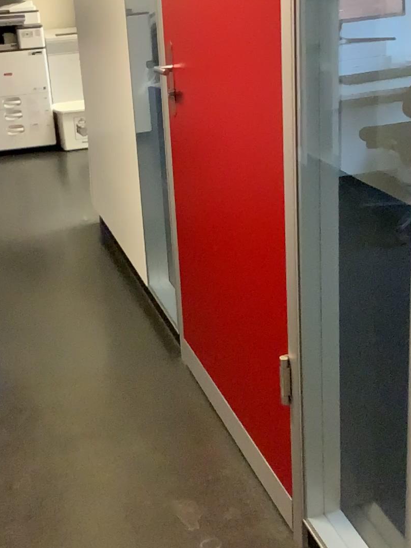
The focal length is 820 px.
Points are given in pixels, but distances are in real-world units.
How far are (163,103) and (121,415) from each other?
1.02 metres

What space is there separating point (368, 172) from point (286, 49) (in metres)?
0.32

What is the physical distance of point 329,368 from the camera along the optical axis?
1.84 m

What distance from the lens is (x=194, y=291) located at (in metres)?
2.62

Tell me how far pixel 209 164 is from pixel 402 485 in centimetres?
96

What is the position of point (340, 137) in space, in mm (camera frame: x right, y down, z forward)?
(279, -280, 1673)

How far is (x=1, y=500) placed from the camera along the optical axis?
7.38ft

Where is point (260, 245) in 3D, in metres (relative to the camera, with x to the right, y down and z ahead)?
(0.13, -0.07, 2.01)

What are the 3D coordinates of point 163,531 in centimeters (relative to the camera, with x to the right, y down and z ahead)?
(-11, 65, 212)

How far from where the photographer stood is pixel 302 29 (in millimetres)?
1565

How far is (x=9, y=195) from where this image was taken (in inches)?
192

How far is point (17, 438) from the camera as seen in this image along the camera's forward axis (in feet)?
8.26

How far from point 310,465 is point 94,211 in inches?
107

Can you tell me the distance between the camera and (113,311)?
3.33m

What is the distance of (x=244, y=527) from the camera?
212 centimetres

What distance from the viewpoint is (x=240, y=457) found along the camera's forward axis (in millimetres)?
2393

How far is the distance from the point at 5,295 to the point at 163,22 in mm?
1564
